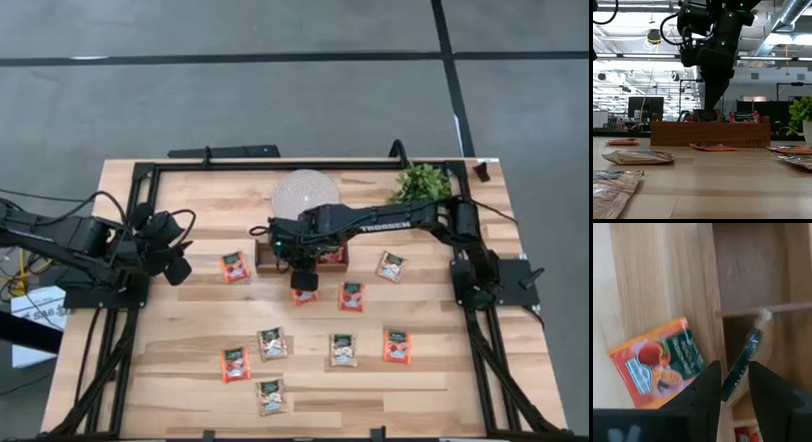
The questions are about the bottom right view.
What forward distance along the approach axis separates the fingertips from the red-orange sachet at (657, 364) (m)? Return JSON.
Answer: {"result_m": 0.056}
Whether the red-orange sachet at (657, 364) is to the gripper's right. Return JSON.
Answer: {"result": false}
